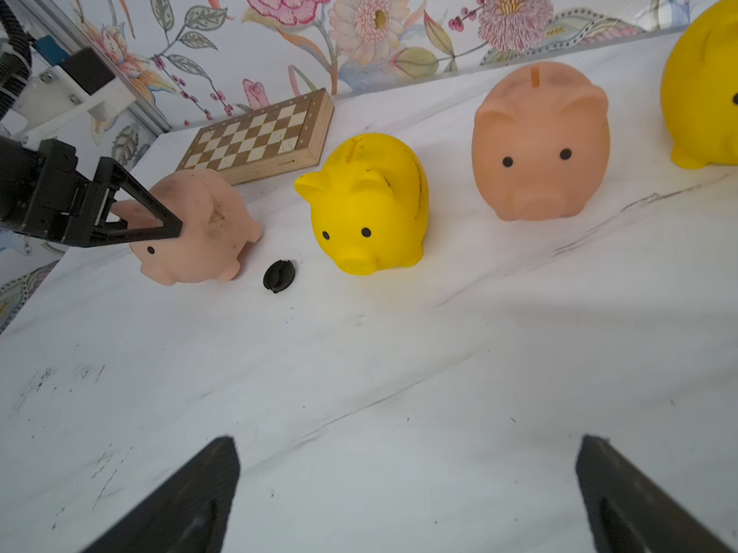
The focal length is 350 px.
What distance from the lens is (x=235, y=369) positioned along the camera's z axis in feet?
1.16

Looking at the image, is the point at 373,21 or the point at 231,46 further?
the point at 231,46

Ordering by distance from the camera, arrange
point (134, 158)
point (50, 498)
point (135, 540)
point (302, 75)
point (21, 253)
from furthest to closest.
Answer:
1. point (134, 158)
2. point (21, 253)
3. point (302, 75)
4. point (50, 498)
5. point (135, 540)

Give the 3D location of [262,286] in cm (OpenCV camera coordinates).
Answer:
(-11.3, 0.8, 39.8)

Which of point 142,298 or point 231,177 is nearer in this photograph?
point 142,298

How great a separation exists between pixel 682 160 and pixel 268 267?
1.327 ft

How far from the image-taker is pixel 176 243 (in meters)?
0.34

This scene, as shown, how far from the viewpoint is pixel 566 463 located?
0.21 meters

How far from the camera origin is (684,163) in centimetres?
25.7

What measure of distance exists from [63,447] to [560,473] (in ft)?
1.52

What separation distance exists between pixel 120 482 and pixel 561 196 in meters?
0.43

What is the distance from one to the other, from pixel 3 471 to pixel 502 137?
57.5 cm

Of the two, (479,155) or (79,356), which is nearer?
(479,155)

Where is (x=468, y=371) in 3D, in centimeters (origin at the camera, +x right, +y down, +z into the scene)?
(7.6, 6.5, 25.9)

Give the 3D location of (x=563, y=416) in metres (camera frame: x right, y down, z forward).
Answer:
(0.127, 0.084, 0.220)

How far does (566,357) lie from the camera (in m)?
0.23

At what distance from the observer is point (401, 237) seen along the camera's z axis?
0.898 ft

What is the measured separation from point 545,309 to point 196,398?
322 millimetres

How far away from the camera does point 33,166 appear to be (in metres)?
0.27

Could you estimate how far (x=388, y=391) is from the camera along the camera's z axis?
0.28m

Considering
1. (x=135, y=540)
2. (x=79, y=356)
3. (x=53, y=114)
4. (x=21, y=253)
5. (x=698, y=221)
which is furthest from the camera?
(x=21, y=253)

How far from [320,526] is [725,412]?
26.1cm

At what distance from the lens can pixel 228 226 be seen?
1.263 feet
